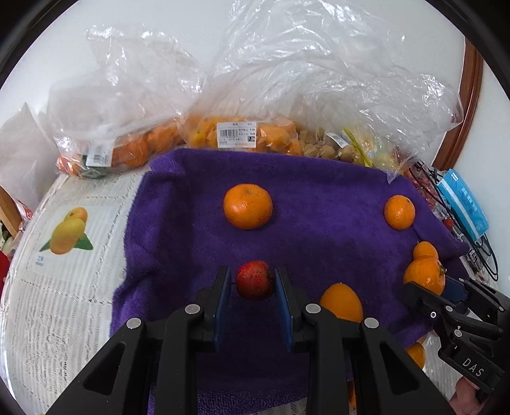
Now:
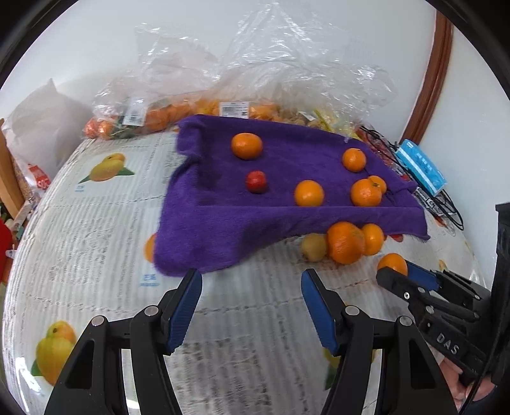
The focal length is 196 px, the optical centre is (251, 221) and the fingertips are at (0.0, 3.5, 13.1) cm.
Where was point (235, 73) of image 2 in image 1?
[230, 80]
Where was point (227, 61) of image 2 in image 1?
[213, 63]
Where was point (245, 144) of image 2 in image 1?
[244, 207]
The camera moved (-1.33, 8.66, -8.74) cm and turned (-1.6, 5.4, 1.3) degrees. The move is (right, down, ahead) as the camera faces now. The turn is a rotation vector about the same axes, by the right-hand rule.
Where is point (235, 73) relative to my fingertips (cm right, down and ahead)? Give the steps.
Match in image 1: (230, 80)
Lens distortion: significant, but it mostly cancels in the depth
With the camera's turn undone = (230, 80) rotated by (1.6, -5.4, -1.3) degrees = (207, 70)
Disparity in x = 207 - 235 = -28 px
Pixels from centre = 207 - 251 = -44 px
Depth = (focal length * move right - pixels from centre * move ahead) / disparity = (196 * (-1.33) - (-44) * (-8.74)) / (-28) = (-260.68 - 384.56) / (-28) = -645.24 / (-28) = 23.0 cm
Right of the camera: about -2.4 cm
Down from the camera: about -22.1 cm
From the fingertips = (right, down, depth) - fingertips = (-2.4, -22.1, 23.0) - (0.0, 3.5, 13.1) = (-2.4, -25.6, 9.9) cm
Between the fingers? no
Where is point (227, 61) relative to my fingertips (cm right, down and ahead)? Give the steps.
Match in image 1: (213, 63)
Lens distortion: significant, but it mostly cancels in the depth
With the camera's turn undone = (213, 63) rotated by (1.6, -5.4, -1.3) degrees = (188, 51)
Disparity in x = 188 - 227 = -39 px
Pixels from centre = 188 - 251 = -63 px
Depth = (focal length * move right - pixels from centre * move ahead) / disparity = (196 * (-1.33) - (-63) * (-8.74)) / (-39) = (-260.68 - 550.62) / (-39) = -811.3 / (-39) = 20.8 cm
Right of the camera: about -3.4 cm
Down from the camera: about -22.8 cm
From the fingertips = (right, down, depth) - fingertips = (-3.4, -22.8, 20.8) - (0.0, 3.5, 13.1) = (-3.4, -26.3, 7.7) cm
Between the fingers? no
